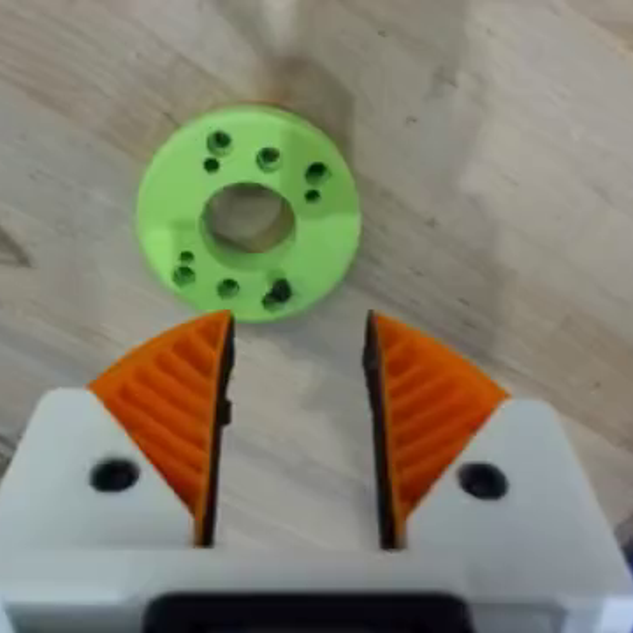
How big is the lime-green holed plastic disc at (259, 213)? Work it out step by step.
Real size ≈ 8.7 cm
Edge pixels: (138, 213), (359, 213)
Apparent size = 359 - 138 = 221 px
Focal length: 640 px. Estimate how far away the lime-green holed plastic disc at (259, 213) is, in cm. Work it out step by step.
Distance from the camera = focal length * real size / apparent size = 640 * 8.7 / 221 = 25.2 cm
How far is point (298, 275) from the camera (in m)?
0.27
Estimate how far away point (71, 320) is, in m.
0.30
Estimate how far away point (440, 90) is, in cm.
24.6
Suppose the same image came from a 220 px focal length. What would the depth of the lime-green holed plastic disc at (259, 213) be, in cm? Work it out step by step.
Distance from the camera = focal length * real size / apparent size = 220 * 8.7 / 221 = 8.7 cm
